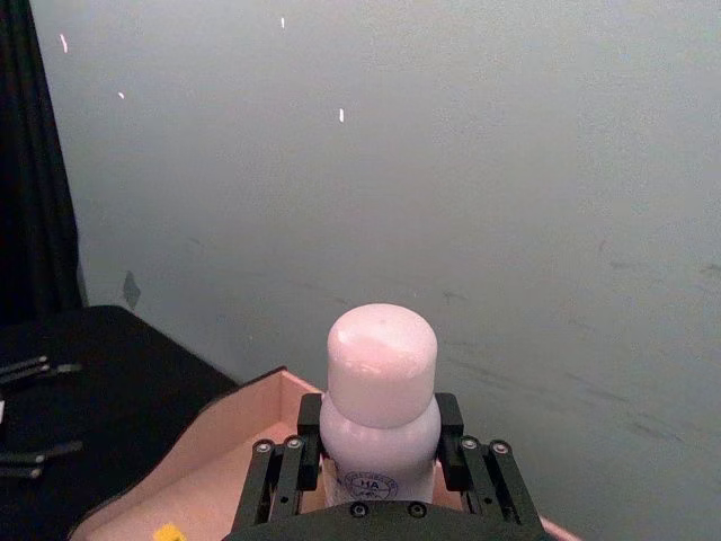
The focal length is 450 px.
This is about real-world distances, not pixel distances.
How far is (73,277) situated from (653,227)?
3.315 ft

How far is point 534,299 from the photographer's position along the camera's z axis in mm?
336

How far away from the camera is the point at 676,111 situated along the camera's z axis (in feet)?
0.84

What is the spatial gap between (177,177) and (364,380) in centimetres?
57.2

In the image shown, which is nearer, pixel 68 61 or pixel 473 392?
pixel 473 392

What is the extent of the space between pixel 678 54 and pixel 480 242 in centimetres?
16.8

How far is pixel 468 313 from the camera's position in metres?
0.38

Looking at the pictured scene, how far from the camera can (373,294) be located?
436mm

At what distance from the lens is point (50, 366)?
38.0 cm

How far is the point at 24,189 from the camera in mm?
815

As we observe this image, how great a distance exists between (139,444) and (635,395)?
49.2 cm

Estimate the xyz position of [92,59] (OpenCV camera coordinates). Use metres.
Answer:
(-0.415, -0.332, 0.689)

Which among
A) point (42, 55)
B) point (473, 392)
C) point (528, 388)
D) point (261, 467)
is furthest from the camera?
point (42, 55)

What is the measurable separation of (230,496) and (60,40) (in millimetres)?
805

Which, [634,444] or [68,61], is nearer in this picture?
[634,444]

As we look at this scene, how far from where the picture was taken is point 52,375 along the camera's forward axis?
37.5 cm

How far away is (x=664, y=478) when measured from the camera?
306 mm

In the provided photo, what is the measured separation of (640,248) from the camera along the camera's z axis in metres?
0.28

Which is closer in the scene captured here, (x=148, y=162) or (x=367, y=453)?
(x=367, y=453)

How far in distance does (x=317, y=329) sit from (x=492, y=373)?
8.06 inches

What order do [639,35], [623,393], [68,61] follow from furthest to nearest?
[68,61] > [623,393] > [639,35]

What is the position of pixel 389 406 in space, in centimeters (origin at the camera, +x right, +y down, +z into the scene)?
(0.9, 3.8, 12.6)

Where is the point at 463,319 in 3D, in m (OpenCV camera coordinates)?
(0.090, 0.042, 0.380)
